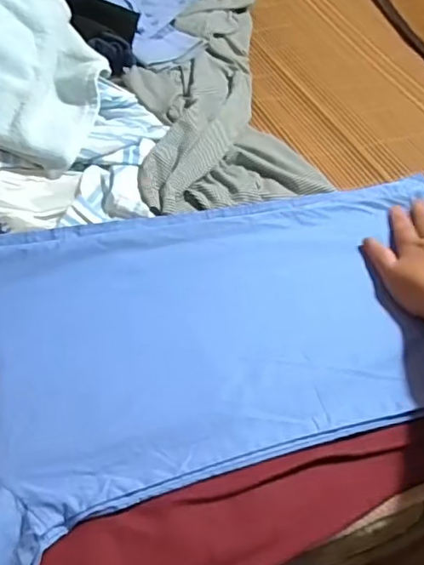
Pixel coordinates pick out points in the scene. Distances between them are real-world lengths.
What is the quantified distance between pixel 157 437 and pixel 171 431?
13 mm

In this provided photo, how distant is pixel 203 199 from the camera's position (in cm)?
63.5

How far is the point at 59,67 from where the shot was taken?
2.291ft

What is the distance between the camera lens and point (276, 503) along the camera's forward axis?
45.1 centimetres

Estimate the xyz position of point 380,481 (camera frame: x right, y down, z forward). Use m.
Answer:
(0.128, 0.151, 0.469)

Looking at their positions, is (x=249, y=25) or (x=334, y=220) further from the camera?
(x=249, y=25)

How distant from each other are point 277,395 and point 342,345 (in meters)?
0.092

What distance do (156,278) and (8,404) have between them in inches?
6.87

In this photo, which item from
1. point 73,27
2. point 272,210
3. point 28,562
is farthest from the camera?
point 73,27

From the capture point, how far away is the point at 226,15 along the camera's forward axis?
93.1 centimetres

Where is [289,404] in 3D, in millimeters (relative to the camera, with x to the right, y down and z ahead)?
(64, 101, 499)

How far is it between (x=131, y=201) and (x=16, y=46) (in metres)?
0.247

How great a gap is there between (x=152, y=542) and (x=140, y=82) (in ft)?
1.896

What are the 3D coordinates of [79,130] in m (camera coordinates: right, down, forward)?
(-0.157, -0.181, 0.647)

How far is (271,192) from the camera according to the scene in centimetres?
66.4

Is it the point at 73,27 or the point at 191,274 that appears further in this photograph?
the point at 73,27

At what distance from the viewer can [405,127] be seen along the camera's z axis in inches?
31.46

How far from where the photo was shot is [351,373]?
0.534 metres

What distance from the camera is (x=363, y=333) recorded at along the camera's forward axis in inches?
22.31

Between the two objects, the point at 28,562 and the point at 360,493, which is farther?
the point at 360,493

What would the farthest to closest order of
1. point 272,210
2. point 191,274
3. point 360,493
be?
point 272,210
point 191,274
point 360,493

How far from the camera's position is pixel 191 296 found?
1.791 feet

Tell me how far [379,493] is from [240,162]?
40.1 cm
